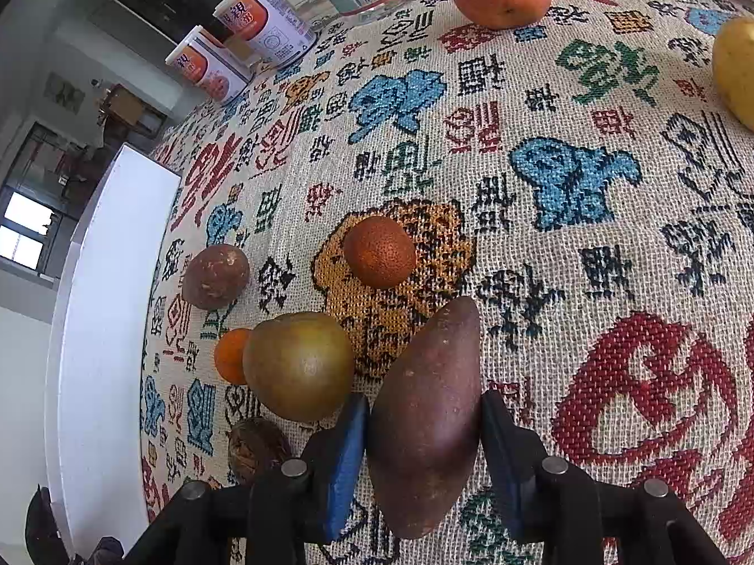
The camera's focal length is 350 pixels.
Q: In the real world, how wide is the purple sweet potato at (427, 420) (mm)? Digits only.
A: 35
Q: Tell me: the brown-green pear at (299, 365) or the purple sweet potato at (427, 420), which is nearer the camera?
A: purple sweet potato
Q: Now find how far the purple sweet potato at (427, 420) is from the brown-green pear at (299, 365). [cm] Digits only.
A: 5.4
